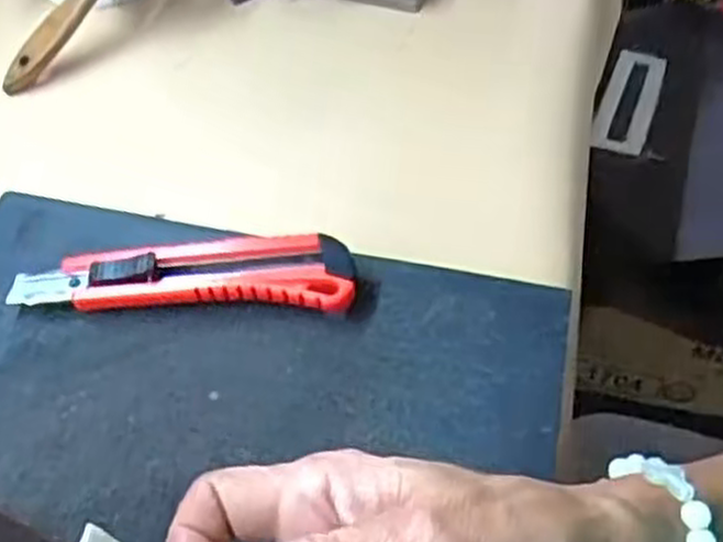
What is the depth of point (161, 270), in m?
0.374
